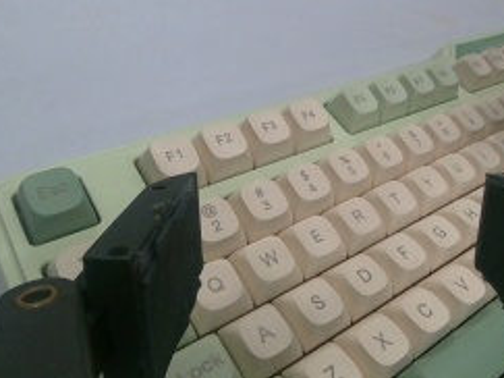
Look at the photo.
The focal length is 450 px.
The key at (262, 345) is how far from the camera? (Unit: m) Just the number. 0.119
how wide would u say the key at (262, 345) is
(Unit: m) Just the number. 0.017
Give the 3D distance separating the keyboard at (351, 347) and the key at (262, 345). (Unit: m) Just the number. 0.026
